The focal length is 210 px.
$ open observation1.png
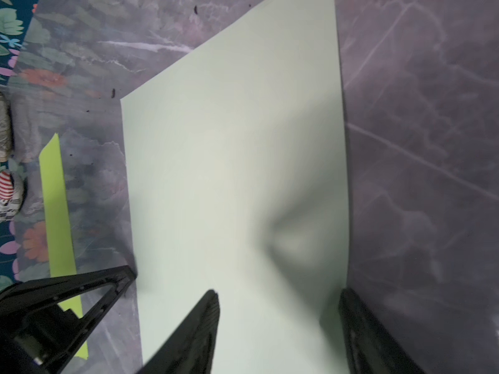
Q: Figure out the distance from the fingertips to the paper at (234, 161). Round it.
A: 3 inches
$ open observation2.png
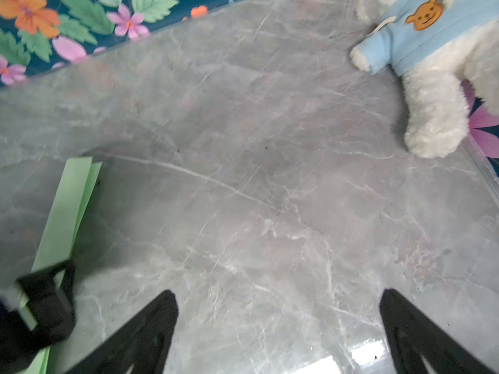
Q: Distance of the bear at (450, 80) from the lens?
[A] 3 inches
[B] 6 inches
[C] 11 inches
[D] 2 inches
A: C
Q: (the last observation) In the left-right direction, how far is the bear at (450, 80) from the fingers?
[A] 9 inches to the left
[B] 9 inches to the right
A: B
